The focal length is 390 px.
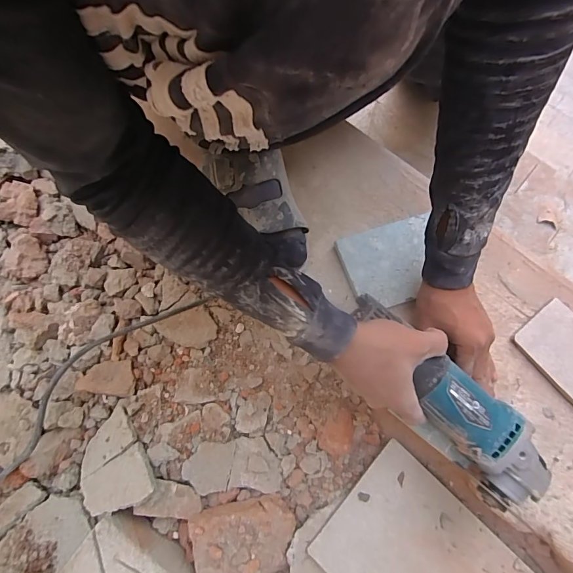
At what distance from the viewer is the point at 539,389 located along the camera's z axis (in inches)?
17.65

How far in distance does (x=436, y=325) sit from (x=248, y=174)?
26.5 centimetres

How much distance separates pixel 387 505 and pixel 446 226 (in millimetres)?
313

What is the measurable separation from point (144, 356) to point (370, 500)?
0.319 m

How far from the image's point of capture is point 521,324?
1.538 feet

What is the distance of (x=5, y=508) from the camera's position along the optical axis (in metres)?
0.455

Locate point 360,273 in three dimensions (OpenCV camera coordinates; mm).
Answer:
(90, -16, 473)

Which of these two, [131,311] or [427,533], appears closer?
[427,533]

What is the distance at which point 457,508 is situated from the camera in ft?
1.457

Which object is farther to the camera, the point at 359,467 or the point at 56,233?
the point at 56,233

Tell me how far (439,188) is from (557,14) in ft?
0.487

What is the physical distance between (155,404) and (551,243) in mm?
689

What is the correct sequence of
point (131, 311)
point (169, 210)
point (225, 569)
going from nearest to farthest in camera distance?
point (169, 210) → point (225, 569) → point (131, 311)

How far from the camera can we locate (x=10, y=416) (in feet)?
1.507

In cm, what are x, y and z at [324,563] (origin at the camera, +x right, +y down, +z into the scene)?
(4.1, 29.4, 41.2)

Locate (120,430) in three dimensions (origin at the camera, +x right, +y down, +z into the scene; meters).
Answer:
(-0.192, 0.167, 0.452)

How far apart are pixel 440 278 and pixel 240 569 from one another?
0.365 meters

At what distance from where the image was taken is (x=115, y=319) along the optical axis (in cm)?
50.5

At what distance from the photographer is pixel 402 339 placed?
33.8 cm

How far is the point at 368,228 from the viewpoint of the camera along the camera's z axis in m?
0.506

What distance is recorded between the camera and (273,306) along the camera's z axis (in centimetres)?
30.9

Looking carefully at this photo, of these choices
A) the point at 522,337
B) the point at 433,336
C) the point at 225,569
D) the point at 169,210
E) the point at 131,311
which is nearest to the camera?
the point at 169,210
